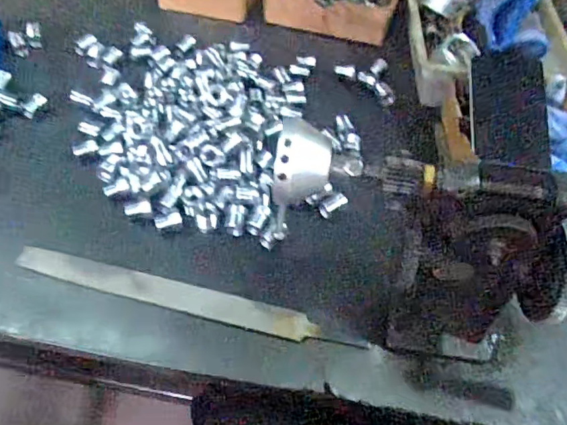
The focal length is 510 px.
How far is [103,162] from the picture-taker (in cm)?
49.4

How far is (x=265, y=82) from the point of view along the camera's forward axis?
22.78 inches

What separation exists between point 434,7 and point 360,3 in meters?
0.093

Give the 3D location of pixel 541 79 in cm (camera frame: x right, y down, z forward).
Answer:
(27.1, -14.0, 53.2)

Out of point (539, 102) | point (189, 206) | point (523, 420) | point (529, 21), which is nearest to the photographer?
point (523, 420)

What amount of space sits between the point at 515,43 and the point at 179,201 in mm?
404

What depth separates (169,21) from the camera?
2.129 feet

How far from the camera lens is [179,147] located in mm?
489

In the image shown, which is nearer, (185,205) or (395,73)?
(185,205)

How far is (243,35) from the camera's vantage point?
635 millimetres

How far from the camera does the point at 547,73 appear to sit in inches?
20.98

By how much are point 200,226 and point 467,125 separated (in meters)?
0.280

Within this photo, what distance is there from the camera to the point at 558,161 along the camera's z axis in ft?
1.646

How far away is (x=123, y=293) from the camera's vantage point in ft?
1.381

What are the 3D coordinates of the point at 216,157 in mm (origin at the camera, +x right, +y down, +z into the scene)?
(-63, -51, 473)

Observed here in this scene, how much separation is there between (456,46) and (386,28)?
110mm

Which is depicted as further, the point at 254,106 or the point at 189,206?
the point at 254,106

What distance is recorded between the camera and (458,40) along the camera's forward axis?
0.556 m

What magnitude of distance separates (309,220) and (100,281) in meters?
0.191

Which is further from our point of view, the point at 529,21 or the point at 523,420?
the point at 529,21

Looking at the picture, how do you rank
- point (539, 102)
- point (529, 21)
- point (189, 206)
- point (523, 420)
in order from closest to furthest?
point (523, 420)
point (189, 206)
point (539, 102)
point (529, 21)

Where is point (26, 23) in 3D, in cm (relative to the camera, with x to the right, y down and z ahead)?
(-31.5, -23.2, 62.2)

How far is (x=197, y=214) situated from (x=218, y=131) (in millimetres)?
82
